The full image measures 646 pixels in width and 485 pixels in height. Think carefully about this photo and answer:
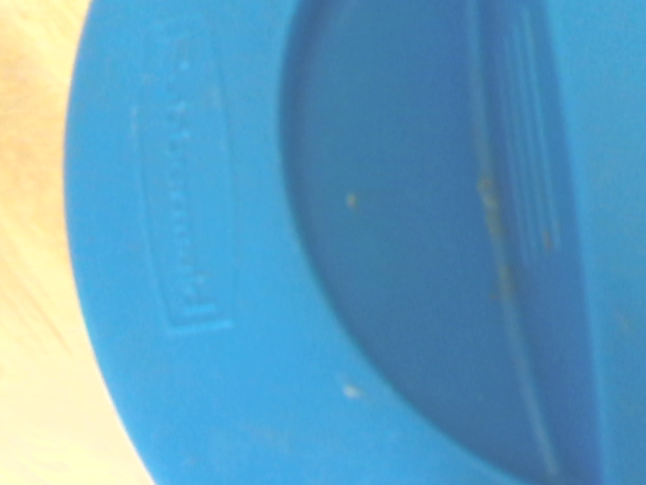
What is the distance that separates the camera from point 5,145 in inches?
13.82

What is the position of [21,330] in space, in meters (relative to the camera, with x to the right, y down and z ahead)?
(-0.145, 0.043, 0.391)

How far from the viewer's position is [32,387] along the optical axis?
406 millimetres

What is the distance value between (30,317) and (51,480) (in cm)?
10.2

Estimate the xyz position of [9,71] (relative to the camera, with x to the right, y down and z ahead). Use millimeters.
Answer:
(-129, -71, 338)

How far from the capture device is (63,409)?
415 millimetres

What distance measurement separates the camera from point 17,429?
417 mm

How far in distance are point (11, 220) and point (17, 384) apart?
9.1 cm

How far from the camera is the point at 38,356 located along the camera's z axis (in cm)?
39.9

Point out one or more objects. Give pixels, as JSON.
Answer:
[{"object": "blue lid", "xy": [424, 260]}]

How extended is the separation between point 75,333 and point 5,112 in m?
0.112

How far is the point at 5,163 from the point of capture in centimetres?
35.4

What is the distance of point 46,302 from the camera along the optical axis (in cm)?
38.6

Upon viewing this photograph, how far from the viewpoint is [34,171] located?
0.357 m
